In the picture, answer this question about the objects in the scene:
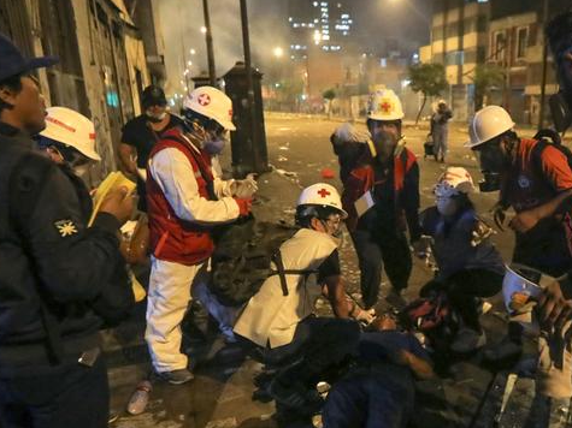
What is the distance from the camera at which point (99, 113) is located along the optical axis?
11.6m

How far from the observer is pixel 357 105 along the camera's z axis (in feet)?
204

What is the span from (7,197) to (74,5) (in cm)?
983

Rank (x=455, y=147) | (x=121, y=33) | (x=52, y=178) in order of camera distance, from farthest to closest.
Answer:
(x=455, y=147), (x=121, y=33), (x=52, y=178)

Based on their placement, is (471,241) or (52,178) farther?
(471,241)

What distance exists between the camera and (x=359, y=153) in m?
5.36

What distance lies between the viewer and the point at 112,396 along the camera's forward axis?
3.94 metres

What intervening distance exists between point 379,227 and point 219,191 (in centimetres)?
176

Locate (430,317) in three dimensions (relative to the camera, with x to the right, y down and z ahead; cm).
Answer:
(98, 70, 351)

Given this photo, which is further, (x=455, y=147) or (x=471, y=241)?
(x=455, y=147)

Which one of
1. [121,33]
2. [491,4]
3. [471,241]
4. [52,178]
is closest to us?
[52,178]

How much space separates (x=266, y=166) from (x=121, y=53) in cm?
613

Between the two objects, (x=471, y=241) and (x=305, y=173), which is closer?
(x=471, y=241)

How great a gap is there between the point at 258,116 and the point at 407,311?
37.4 ft

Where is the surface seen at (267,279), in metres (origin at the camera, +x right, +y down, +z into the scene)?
(-0.11, 0.45, 3.69)

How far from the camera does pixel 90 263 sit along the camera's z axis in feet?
6.40

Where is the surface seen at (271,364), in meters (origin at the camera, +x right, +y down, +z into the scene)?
(-0.09, 1.02, 3.61)

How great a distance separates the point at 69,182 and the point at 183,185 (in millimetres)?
1767

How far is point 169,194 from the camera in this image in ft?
12.6

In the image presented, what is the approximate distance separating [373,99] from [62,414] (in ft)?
14.1

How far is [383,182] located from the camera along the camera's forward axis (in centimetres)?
520

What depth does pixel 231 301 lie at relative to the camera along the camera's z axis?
145 inches

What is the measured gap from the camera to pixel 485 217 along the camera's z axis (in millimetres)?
9009
